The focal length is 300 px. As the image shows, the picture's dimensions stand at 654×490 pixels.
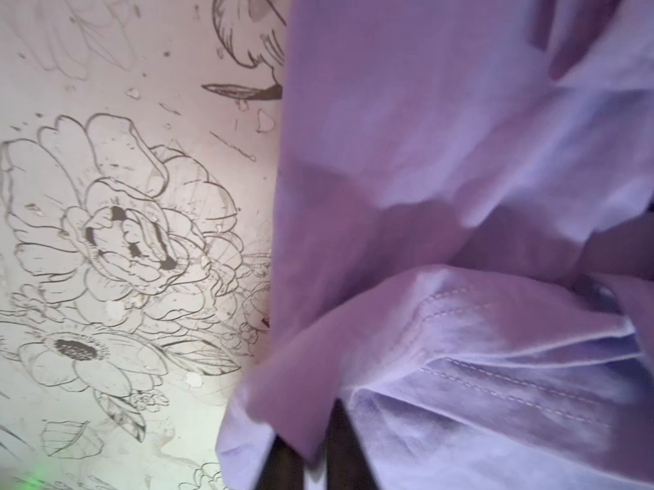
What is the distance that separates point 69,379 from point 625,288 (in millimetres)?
272

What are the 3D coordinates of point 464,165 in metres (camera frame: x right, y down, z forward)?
(0.047, -0.026, 0.106)

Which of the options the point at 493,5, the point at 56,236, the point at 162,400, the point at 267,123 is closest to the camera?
the point at 493,5

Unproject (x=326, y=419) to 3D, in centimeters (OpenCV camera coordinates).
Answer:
(0.0, 4.3, 7.9)

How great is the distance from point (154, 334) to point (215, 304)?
42 millimetres

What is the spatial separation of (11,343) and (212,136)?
17.1cm

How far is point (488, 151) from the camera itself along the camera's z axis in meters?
0.102

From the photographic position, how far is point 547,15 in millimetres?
87

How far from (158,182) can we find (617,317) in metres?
0.171

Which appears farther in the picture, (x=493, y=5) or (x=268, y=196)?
(x=268, y=196)

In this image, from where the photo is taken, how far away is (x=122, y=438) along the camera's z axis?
0.204m

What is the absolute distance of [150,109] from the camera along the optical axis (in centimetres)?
11.0

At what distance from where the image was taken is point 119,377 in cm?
17.6

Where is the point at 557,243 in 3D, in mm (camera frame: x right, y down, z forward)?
(83, -1, 112)

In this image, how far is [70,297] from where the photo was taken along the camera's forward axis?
15.0cm

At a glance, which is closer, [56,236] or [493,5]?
[493,5]

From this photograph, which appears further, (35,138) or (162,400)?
(162,400)

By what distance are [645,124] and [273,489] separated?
0.135m

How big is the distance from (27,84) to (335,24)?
0.112 m

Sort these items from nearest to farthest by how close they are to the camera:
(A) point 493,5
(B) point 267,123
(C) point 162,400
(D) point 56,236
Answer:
(A) point 493,5, (B) point 267,123, (D) point 56,236, (C) point 162,400

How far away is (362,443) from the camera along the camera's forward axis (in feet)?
0.245

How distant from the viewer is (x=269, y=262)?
5.46 inches

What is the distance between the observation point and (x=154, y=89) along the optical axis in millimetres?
107
